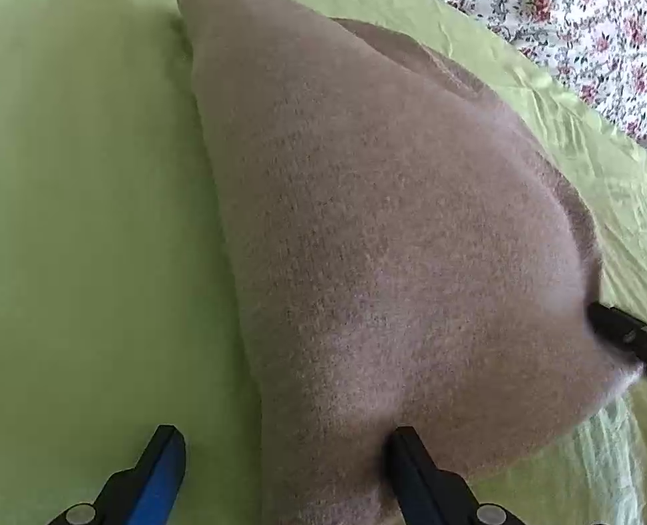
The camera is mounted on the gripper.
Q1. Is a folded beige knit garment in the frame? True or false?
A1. True.

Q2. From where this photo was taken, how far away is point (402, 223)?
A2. The camera is 12.8 cm from point (402, 223).

